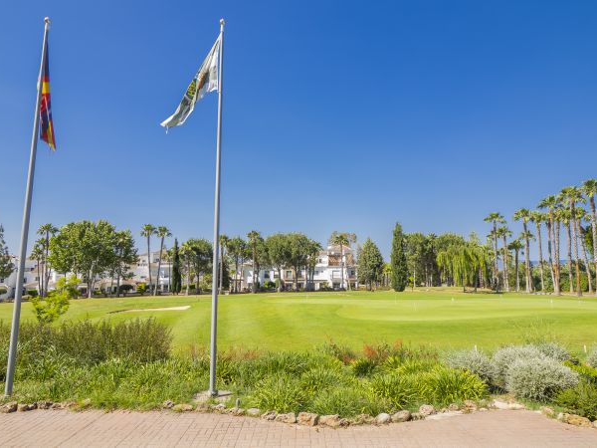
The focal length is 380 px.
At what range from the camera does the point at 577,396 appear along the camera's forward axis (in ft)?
27.6

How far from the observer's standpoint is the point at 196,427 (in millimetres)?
7759

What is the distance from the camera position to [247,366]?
11.4 meters

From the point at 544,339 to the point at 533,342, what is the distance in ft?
1.66

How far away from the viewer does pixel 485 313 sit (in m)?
27.3

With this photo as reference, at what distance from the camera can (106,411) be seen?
28.1 ft

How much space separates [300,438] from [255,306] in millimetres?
28670

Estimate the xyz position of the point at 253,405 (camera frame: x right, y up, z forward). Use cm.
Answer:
(-105, -423, 886)

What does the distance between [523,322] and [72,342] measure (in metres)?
22.0

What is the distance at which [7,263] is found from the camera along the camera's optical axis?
69645mm

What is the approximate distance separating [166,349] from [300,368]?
4800 millimetres

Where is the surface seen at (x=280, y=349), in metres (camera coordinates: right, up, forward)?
(-0.80, -5.43, 16.40)

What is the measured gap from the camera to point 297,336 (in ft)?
65.6

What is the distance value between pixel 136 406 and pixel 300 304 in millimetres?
26565

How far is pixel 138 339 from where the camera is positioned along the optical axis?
12.5 metres

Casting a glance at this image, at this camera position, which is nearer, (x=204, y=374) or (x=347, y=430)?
(x=347, y=430)

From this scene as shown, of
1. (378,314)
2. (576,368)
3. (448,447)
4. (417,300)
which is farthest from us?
(417,300)

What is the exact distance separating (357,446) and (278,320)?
1868cm

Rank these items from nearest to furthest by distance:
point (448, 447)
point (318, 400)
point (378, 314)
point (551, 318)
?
point (448, 447)
point (318, 400)
point (551, 318)
point (378, 314)

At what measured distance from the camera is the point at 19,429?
7.63 metres

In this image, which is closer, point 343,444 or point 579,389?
point 343,444

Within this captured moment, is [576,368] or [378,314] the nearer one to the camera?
[576,368]

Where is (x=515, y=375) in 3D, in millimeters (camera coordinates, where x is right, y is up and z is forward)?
(5586, -3907, 9824)
